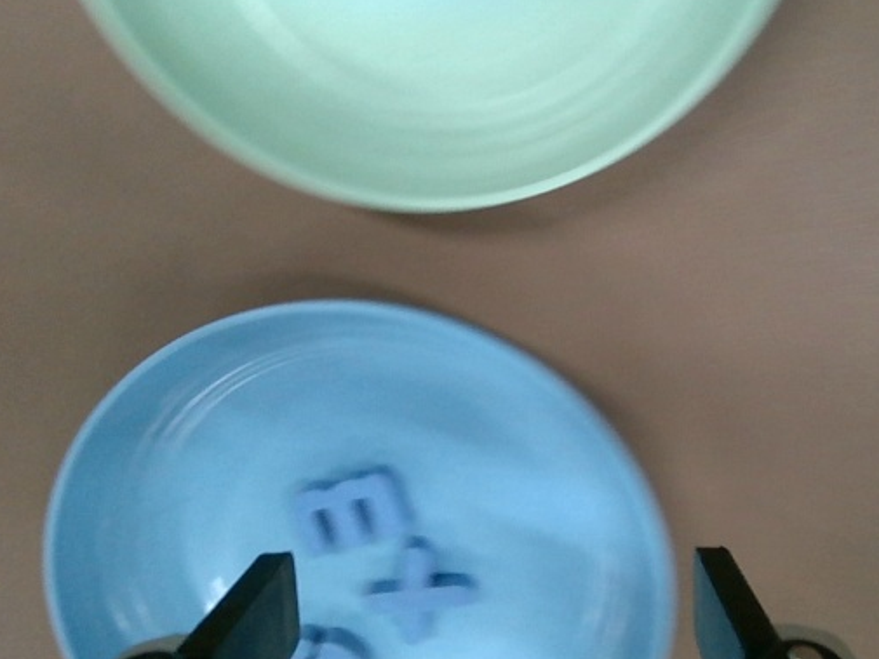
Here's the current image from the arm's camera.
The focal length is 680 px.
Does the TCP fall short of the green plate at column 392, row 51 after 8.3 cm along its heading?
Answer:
no
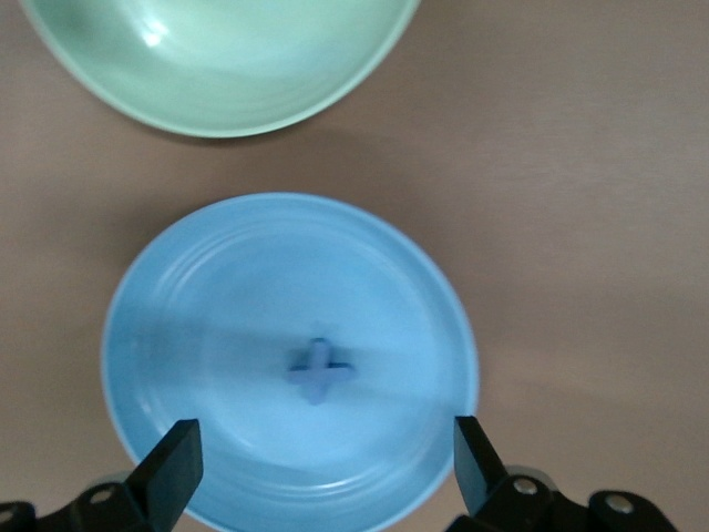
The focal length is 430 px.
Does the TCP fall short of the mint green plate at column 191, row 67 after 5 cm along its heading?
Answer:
yes
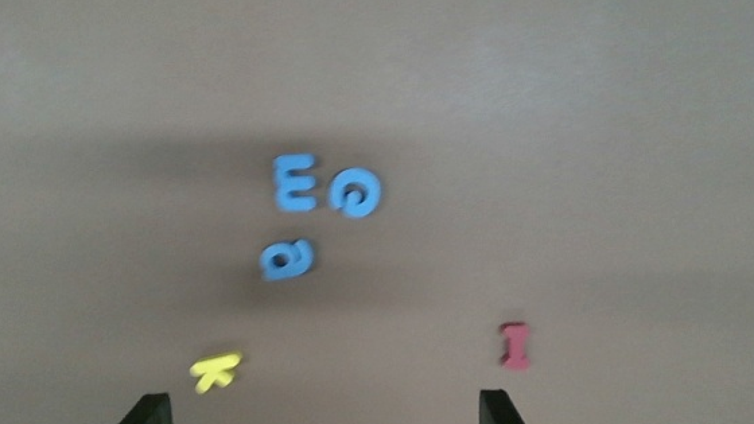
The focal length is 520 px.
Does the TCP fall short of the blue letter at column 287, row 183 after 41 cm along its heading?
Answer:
no
